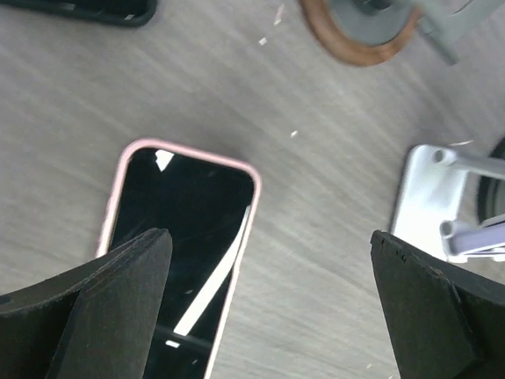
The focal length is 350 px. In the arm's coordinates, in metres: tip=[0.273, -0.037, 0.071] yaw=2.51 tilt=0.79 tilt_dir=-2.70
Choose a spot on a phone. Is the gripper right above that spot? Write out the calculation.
Phone: at (194, 193)
Where the gripper would land: (229, 210)
Offset right in the image ≈ -0.020 m
Offset up in the image ≈ 0.012 m
Image right, in the arm's axes = (cos(yaw), sin(yaw)) = (cos(2.51), sin(2.51)) = (-0.807, 0.590)
Image up, in the arm's axes = (-sin(yaw), cos(yaw)) = (-0.590, -0.807)
Move = offset right × image right + offset up × image up = -0.020 × (-0.807, 0.590) + 0.012 × (-0.590, -0.807) = (0.009, -0.021) m
Target = tip + move = (0.273, -0.037) + (0.009, -0.021) = (0.282, -0.058) m
Distance to move = √(0.009² + (-0.021)²) = 0.023 m
Lined up (within 0.02 m)? 0.023 ≥ 0.02, so no
